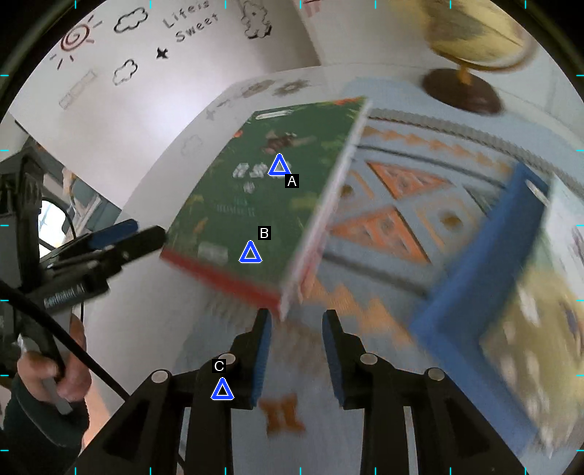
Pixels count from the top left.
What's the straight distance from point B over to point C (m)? 0.109
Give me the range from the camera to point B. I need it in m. 0.160
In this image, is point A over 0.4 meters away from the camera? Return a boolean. False
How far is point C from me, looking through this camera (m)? 0.062
